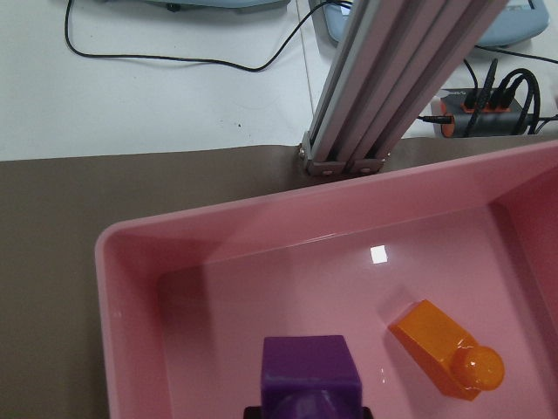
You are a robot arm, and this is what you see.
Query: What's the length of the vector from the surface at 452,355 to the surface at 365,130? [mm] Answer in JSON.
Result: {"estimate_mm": 163}
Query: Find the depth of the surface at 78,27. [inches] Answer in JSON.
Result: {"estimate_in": 19.7}
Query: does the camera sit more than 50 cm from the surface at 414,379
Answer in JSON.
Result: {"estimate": false}
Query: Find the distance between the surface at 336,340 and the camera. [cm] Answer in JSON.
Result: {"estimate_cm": 15.9}
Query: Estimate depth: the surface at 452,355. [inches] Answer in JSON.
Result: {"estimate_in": 10.7}
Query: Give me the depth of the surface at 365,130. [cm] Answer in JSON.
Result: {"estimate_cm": 28.2}
